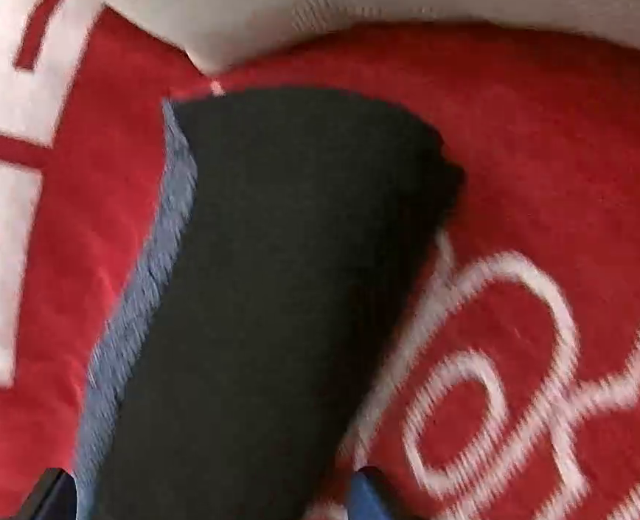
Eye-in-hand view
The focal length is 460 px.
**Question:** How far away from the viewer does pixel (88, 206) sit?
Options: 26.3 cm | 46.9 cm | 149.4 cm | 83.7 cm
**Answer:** 26.3 cm

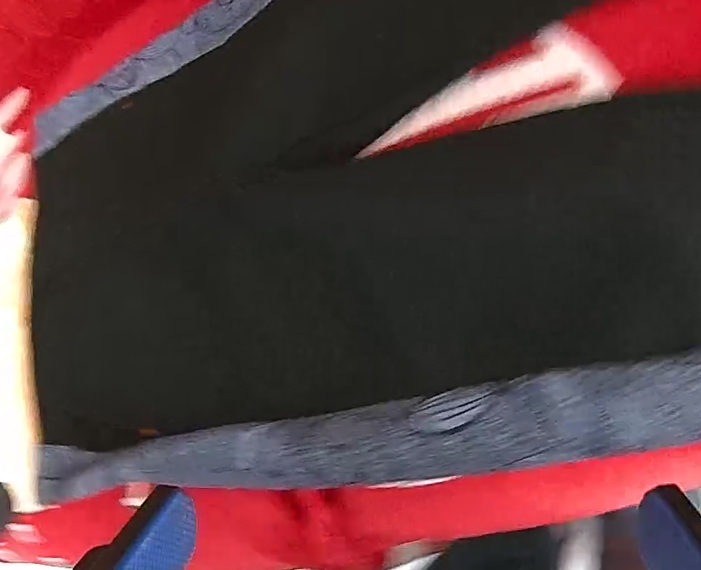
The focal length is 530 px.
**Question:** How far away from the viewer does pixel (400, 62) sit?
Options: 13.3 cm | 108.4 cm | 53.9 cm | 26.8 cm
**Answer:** 26.8 cm

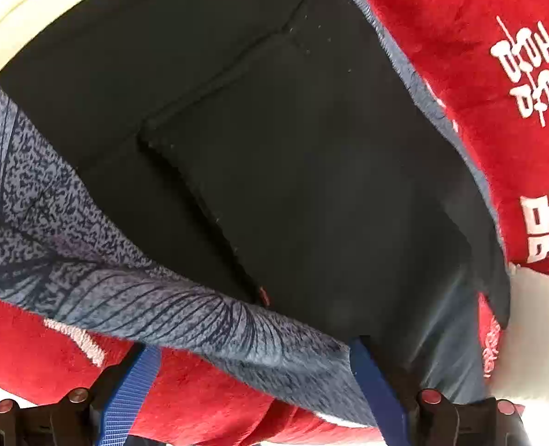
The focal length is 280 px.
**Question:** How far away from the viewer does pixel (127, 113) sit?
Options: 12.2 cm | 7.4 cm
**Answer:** 7.4 cm

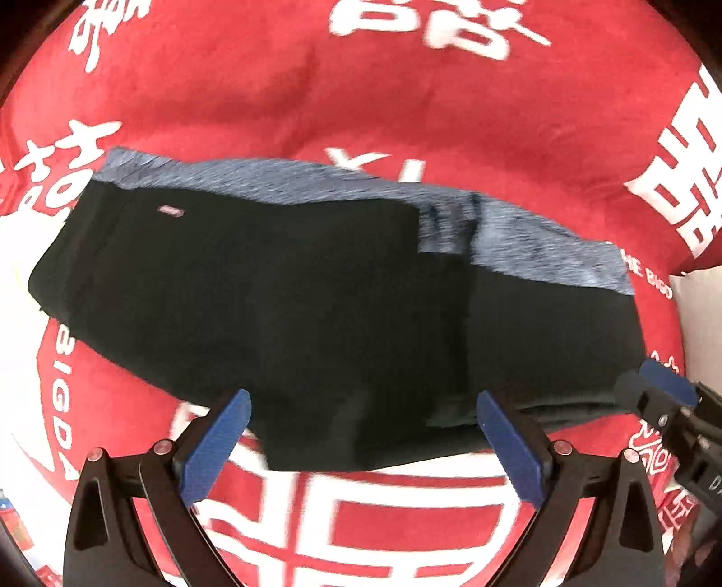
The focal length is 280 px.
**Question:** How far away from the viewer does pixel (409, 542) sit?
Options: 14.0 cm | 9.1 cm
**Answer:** 14.0 cm

